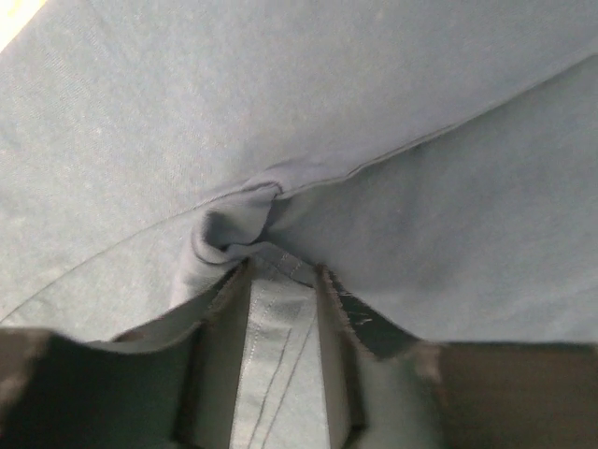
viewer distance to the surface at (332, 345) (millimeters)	94
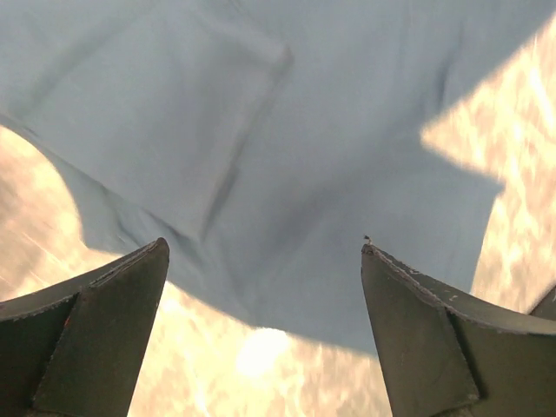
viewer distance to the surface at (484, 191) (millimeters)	322
